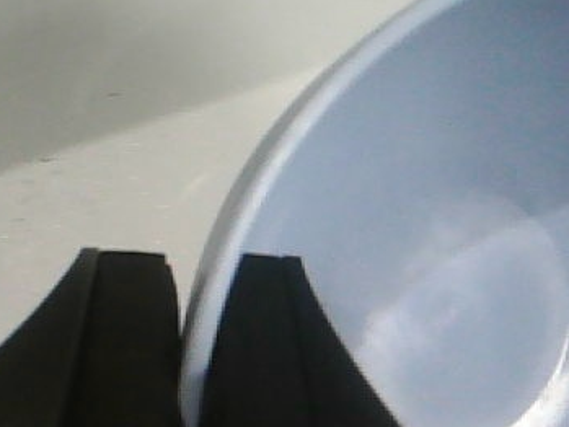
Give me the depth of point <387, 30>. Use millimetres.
Looks like 122 mm.

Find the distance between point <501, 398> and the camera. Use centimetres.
About 16.7 cm.

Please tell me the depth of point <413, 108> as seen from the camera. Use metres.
I'd say 0.135 m.

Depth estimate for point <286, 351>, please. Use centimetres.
It's 9.5 cm away.

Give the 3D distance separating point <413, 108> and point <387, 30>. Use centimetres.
~1.8 cm

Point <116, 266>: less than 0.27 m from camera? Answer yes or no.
Yes.

